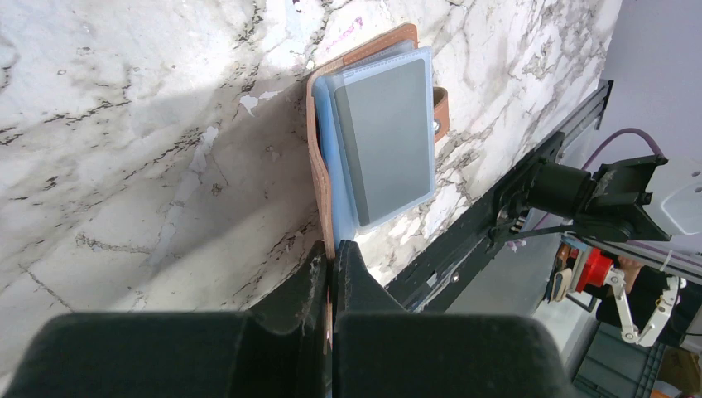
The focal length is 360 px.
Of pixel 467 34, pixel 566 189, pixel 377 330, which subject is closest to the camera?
pixel 377 330

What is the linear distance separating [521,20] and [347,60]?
21.0 centimetres

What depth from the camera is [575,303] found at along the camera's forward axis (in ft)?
8.212

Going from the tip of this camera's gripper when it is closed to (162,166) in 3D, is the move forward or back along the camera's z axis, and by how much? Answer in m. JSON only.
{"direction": "back", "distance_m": 0.018}

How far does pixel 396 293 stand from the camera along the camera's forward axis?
0.309m

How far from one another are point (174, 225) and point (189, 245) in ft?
0.042

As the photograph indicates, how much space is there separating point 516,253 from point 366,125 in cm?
46.6

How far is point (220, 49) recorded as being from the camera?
13.1cm

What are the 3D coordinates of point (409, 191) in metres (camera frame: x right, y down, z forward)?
(0.034, -0.007, 0.222)

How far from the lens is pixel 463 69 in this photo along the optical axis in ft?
0.858

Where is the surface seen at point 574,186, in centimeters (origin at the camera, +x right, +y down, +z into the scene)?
(25.7, -1.9, 41.7)

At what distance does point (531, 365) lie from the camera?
0.102 ft

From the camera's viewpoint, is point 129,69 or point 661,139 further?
point 661,139

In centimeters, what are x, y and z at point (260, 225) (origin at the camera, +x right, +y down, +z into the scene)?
(-4.6, 1.1, 17.4)

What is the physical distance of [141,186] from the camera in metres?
0.128

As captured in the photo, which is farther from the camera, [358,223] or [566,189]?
[566,189]

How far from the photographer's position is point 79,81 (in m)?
0.105

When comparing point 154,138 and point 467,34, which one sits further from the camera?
point 467,34

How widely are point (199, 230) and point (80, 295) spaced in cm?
4.6

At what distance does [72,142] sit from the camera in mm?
109

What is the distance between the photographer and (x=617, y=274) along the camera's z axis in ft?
4.187

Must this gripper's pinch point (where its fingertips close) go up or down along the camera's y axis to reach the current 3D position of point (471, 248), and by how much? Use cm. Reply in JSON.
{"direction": "down", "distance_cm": 3.2}

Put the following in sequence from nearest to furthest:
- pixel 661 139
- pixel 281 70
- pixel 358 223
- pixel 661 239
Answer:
pixel 281 70 → pixel 358 223 → pixel 661 239 → pixel 661 139

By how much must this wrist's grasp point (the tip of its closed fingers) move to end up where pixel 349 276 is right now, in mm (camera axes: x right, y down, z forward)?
(6, 2, -48)

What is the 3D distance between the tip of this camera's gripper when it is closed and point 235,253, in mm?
53

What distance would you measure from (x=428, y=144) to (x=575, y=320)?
9.311 feet

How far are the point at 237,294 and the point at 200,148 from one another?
7.8cm
